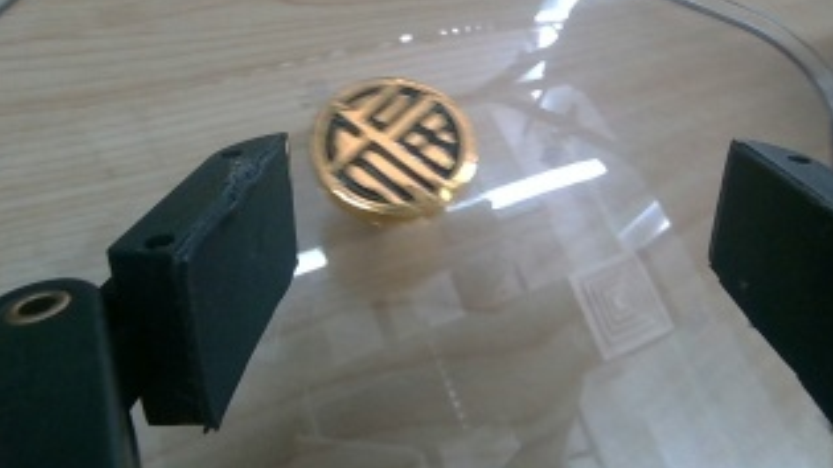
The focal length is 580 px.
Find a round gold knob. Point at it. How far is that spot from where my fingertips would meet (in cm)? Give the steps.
Where the fingertips would meet: pixel (501, 191), depth ≈ 11.4 cm
Round gold knob: pixel (395, 146), depth ≈ 11.6 cm
Forward = object depth − fingertip depth = 11.6 − 11.4 = 0.2 cm
Right of the fingertips ≈ -2.1 cm
Down from the fingertips ≈ -0.9 cm
Distance = √(forward² + right² + down²) = √(0.2² + (-2.1)² + (-0.9)²) = 2.3 cm
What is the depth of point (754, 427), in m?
0.131
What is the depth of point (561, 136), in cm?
16.5
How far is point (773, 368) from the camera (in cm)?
13.9
